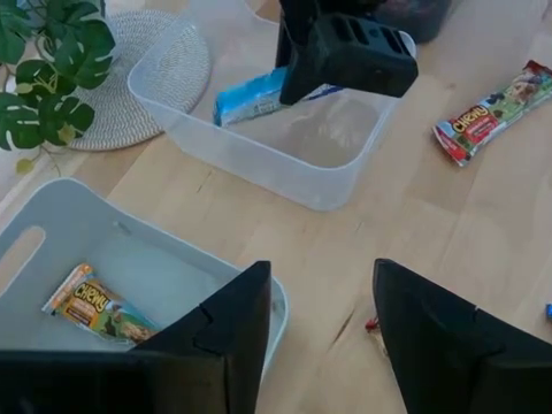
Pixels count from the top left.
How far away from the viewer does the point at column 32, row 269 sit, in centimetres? Roughly 27.4 centimetres from the viewpoint.
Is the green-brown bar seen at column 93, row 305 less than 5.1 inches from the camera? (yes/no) no
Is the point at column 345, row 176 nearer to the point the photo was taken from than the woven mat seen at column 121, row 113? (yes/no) yes
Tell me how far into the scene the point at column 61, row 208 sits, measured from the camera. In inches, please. Its depth is about 10.7 inches.
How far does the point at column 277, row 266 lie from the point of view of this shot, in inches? Looks like 11.8 inches.
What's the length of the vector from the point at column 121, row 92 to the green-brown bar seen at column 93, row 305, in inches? I get 9.0 inches.
